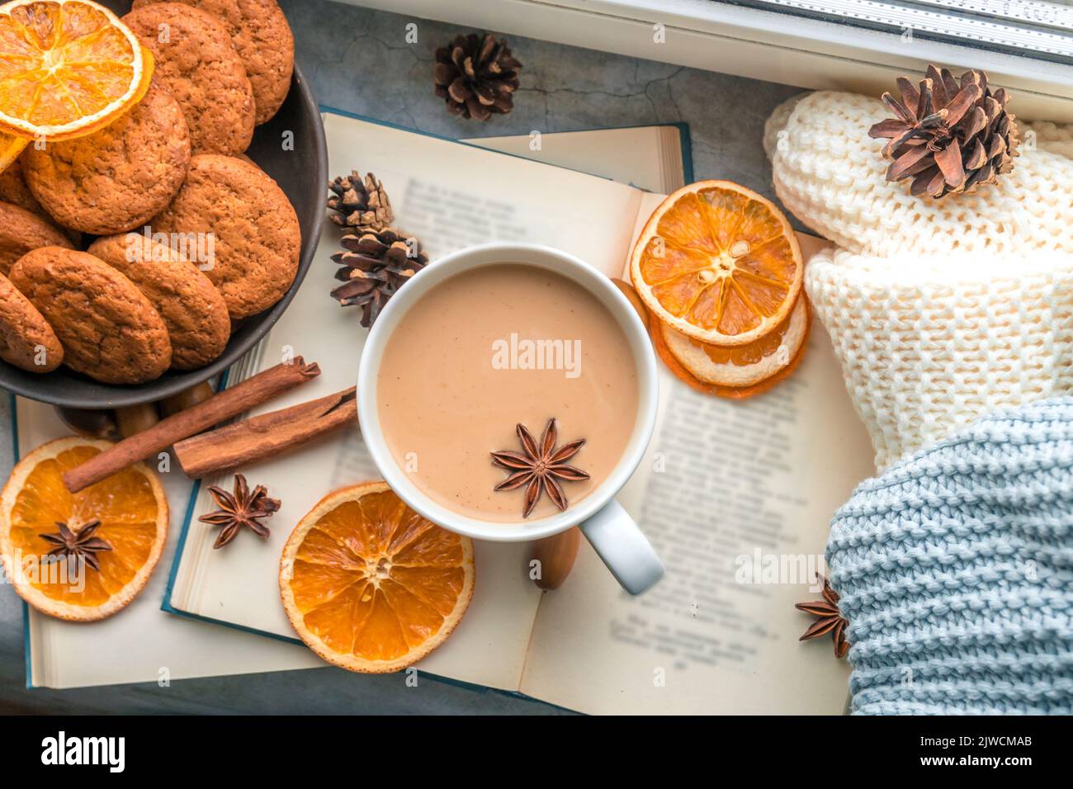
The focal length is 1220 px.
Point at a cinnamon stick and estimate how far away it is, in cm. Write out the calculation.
Position in the image: (192, 421)
Endpoints: (63, 483), (314, 363)
Apparent size = sqrt((314 - 63)^2 + (483 - 363)^2) = 278 px
True size: about 9.4 cm
Distance = focal length * true size / apparent size = 1220 * 9.4 / 278 = 41.3 cm
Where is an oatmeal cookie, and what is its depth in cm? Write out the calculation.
Position in the image: (114, 167)
Endpoints: (45, 206), (186, 129)
Apparent size = sqrt((186 - 45)^2 + (206 - 129)^2) = 161 px
True size: about 4.9 cm
Distance = focal length * true size / apparent size = 1220 * 4.9 / 161 = 37.1 cm
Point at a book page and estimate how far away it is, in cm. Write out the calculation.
Position in the image: (333, 337)
Endpoints: (290, 634), (484, 153)
Apparent size = sqrt((484 - 290)^2 + (634 - 153)^2) = 519 px
True size: about 17.7 cm
Distance = focal length * true size / apparent size = 1220 * 17.7 / 519 = 41.6 cm
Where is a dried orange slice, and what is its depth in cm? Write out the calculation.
Position in the image: (374, 581)
Endpoints: (283, 550), (464, 611)
Apparent size = sqrt((464 - 283)^2 + (611 - 550)^2) = 191 px
True size: about 6.4 cm
Distance = focal length * true size / apparent size = 1220 * 6.4 / 191 = 40.9 cm
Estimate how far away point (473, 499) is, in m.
0.37
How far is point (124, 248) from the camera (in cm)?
37.2
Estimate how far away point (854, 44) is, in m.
0.38
